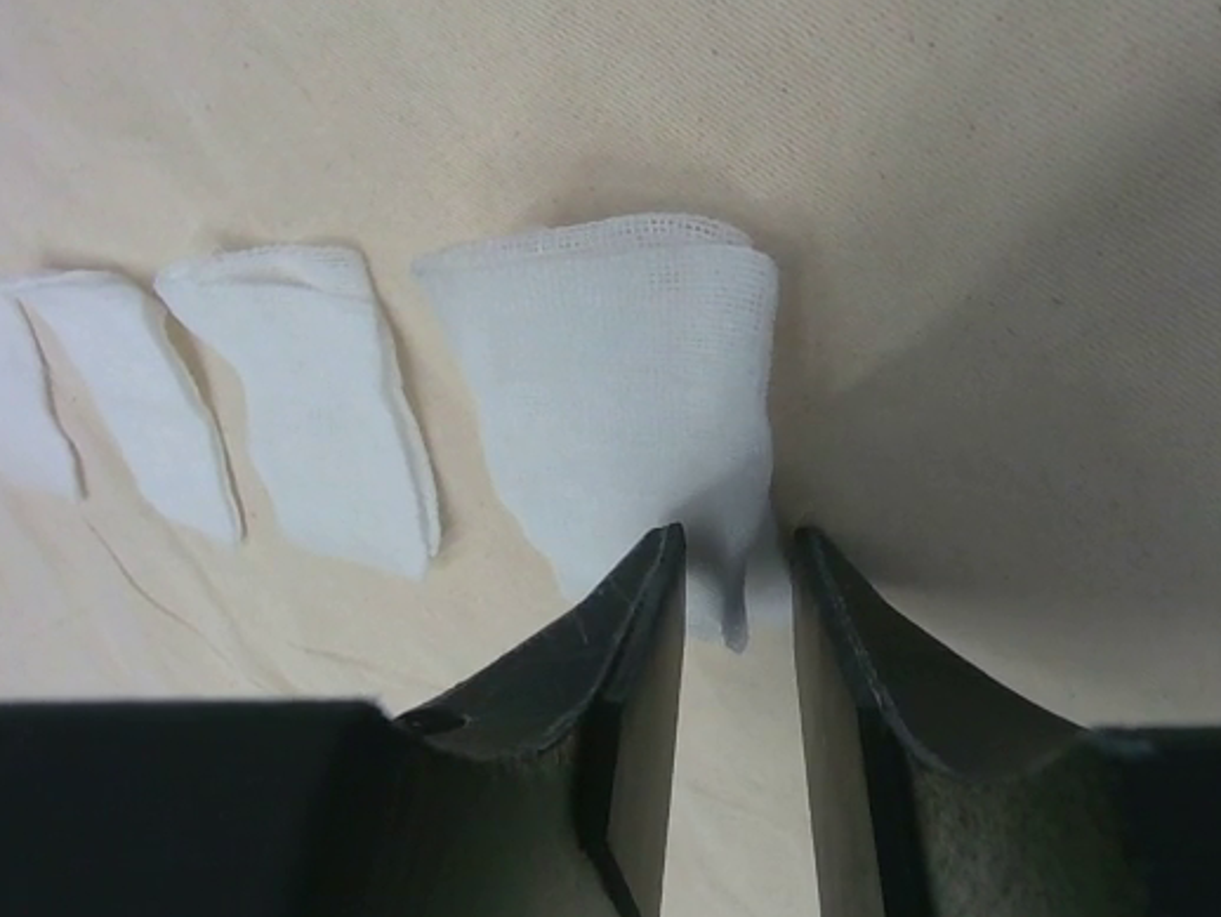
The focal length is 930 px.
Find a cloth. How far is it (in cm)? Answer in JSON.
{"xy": [104, 319], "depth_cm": 20.7}
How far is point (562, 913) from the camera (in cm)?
6.3
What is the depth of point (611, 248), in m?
0.132
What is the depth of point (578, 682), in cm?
8.5
